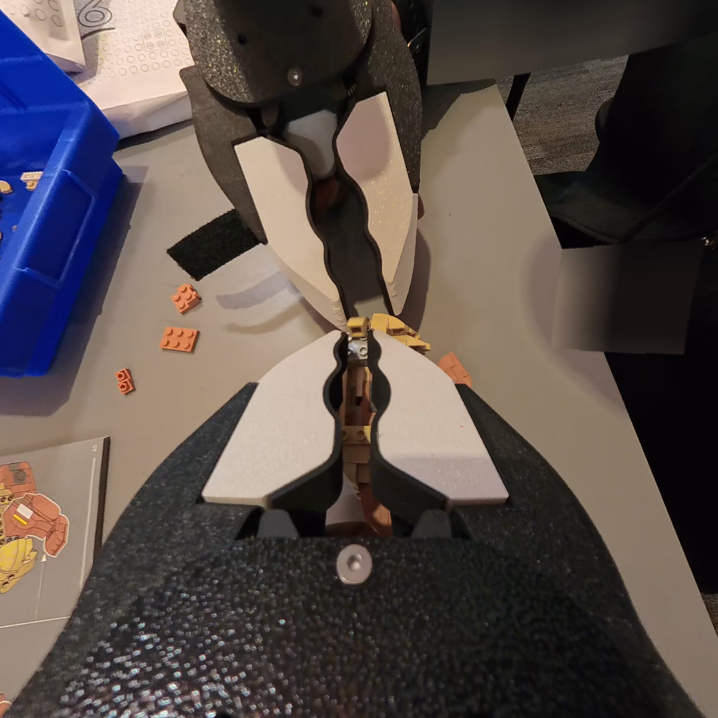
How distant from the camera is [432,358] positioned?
0.189 m

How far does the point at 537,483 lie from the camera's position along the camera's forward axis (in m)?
0.066

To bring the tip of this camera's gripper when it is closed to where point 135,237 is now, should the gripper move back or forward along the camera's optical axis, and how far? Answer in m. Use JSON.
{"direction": "forward", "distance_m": 0.101}

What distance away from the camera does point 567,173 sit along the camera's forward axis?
355 millimetres

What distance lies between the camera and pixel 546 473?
68 millimetres

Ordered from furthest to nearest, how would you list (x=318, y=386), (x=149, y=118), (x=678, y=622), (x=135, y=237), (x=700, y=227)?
1. (x=149, y=118)
2. (x=135, y=237)
3. (x=700, y=227)
4. (x=678, y=622)
5. (x=318, y=386)

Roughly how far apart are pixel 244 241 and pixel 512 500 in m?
0.175

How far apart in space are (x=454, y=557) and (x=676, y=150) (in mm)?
281

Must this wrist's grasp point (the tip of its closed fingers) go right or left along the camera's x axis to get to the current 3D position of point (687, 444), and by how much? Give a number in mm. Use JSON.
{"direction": "right", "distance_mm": 221}

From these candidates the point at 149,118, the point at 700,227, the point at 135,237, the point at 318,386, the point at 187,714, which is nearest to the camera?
the point at 187,714

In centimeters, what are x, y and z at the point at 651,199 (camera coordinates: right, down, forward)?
(20.3, -11.1, 20.9)

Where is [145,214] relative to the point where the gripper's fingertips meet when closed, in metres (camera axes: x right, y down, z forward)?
(-0.176, -0.109, 0.107)

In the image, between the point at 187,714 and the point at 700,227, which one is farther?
the point at 700,227

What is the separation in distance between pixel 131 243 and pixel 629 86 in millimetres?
397

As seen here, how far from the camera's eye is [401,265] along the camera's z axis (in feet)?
0.470

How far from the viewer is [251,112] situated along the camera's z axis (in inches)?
5.09

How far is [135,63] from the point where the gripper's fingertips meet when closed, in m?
0.320

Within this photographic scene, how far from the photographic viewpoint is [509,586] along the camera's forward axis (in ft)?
0.153

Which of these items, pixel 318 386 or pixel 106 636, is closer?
pixel 106 636

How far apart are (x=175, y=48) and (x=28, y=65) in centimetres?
10.9

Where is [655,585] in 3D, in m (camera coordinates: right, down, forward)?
(0.142, 0.108, 0.144)

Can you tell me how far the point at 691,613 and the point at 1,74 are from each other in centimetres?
50.9

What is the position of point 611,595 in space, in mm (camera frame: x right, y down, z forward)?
(41, 39, 49)

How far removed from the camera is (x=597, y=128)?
351 millimetres

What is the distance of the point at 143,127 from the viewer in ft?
0.882

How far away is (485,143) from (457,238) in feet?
0.295

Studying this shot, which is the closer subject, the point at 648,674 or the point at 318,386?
the point at 648,674
